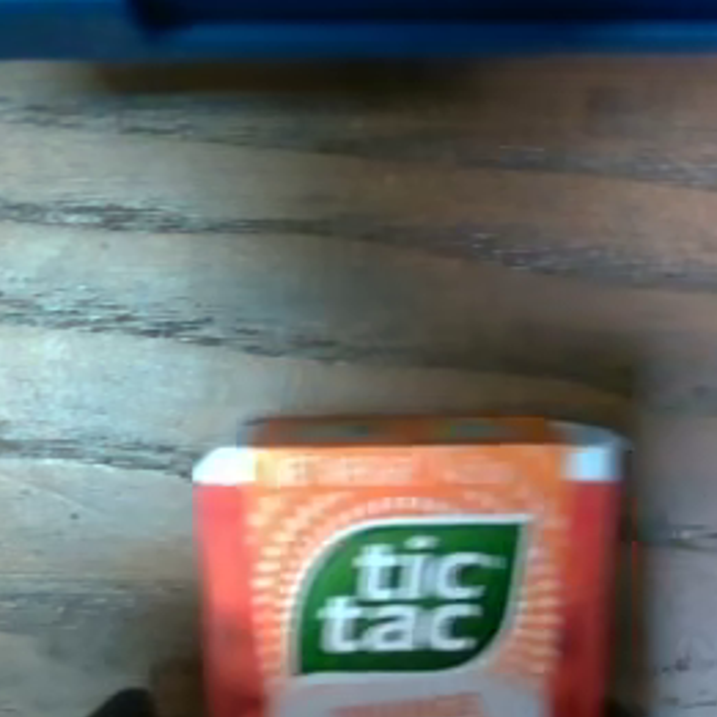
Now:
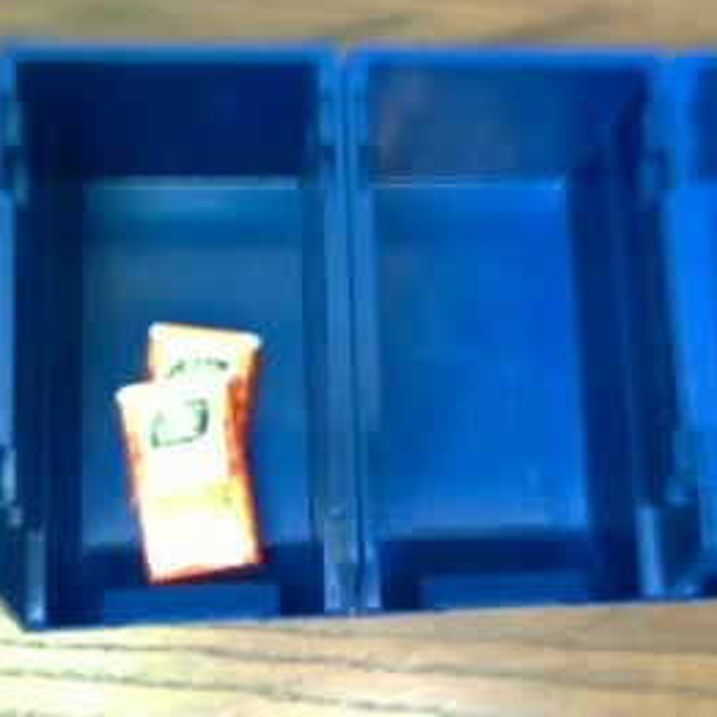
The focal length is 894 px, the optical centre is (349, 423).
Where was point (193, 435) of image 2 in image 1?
out of view
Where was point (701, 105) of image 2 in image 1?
out of view
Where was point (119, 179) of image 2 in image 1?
out of view
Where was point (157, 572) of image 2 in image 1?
out of view
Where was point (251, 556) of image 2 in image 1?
out of view
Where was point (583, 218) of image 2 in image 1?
out of view
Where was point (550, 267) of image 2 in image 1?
out of view
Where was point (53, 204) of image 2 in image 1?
out of view
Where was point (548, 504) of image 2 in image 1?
out of view
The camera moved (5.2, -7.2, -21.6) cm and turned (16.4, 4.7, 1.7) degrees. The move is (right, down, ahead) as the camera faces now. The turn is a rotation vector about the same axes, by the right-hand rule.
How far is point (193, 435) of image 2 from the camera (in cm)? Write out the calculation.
In image 1: out of view, so can't triangulate
Depth by eye ≈ 28.9 cm
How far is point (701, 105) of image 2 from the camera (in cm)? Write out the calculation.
In image 1: out of view, so can't triangulate
Depth by eye ≈ 29.0 cm
